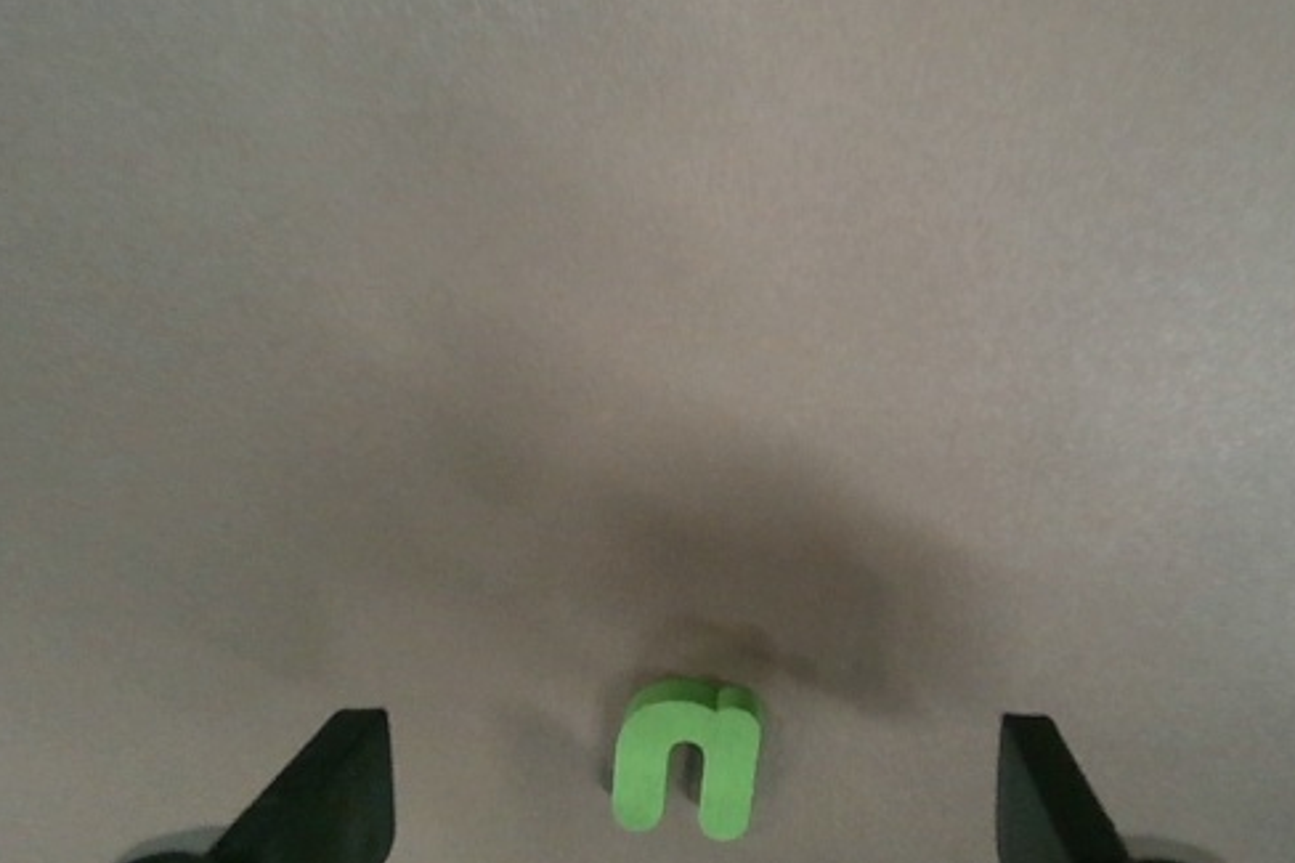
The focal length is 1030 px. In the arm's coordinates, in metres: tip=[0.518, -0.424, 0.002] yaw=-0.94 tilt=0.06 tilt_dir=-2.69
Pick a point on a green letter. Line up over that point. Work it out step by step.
Green letter: pixel (683, 710)
Going straight down, the gripper lands at: (696, 763)
Offset right in the image ≈ -0.002 m
Offset up in the image ≈ 0.009 m
Image right, in the arm's axes = (cos(yaw), sin(yaw)) = (cos(-0.94), sin(-0.94)) = (0.590, -0.808)
Image up, in the arm's axes = (-sin(yaw), cos(yaw)) = (0.808, 0.590)
Move = offset right × image right + offset up × image up = -0.002 × (0.590, -0.808) + 0.009 × (0.808, 0.590) = (0.006, 0.007) m
New position = tip + move = (0.518, -0.424) + (0.006, 0.007) = (0.524, -0.417) m
Length of the move = √(0.006² + 0.007²) = 0.009 m
Lined up before the move (within 0.02 m)? 0.009 < 0.02, so yes
